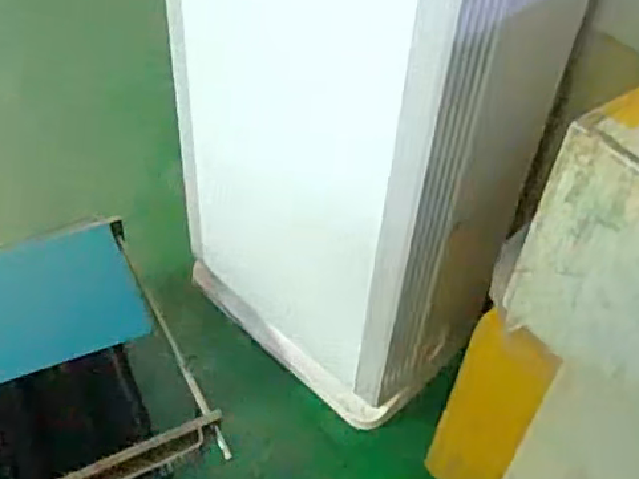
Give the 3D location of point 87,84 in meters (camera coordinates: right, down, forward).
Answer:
(-0.804, -0.537, 2.553)

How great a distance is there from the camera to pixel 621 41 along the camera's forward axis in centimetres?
136.5

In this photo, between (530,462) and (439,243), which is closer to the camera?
(530,462)

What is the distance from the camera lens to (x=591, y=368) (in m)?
0.84

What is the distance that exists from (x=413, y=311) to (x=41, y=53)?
1.85 metres

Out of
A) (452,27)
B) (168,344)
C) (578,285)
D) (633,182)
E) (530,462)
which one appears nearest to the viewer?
(633,182)

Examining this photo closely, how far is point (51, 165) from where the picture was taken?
2.26 metres

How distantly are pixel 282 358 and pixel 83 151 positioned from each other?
1.00 metres

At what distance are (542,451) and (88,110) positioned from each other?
6.343 ft

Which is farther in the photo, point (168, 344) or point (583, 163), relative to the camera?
point (168, 344)

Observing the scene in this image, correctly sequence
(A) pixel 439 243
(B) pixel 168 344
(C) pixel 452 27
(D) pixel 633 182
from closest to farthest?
(D) pixel 633 182
(C) pixel 452 27
(A) pixel 439 243
(B) pixel 168 344

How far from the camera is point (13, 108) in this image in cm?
240.4

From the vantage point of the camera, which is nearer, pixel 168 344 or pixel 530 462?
pixel 530 462

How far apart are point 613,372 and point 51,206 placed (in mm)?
1703

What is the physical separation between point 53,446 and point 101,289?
1.253ft

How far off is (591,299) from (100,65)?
88.88 inches

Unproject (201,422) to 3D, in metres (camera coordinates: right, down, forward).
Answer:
(-0.222, 0.335, 1.423)

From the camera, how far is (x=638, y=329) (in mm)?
745

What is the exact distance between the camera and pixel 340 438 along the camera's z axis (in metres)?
1.70

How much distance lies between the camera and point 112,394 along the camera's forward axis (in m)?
1.52

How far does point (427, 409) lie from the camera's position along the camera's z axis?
1.64 metres

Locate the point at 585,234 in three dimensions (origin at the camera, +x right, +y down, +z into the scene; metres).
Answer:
(0.237, -0.007, 0.725)

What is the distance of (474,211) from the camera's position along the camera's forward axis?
4.498 ft
